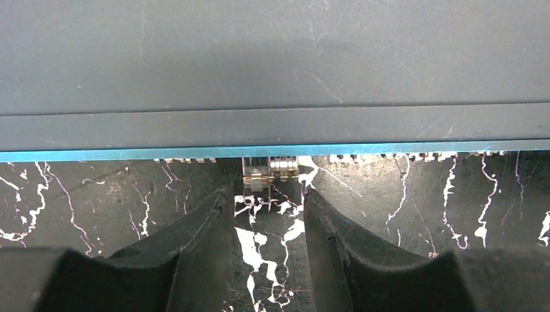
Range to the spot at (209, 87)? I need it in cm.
Approx. 13 centimetres
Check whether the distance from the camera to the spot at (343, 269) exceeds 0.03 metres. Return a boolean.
True
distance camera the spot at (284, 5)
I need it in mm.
Approx. 121 millimetres
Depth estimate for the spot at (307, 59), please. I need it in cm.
Approx. 13 centimetres
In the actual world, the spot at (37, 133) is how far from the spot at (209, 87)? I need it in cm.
Approx. 8 centimetres
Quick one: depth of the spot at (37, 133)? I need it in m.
Approx. 0.13 metres
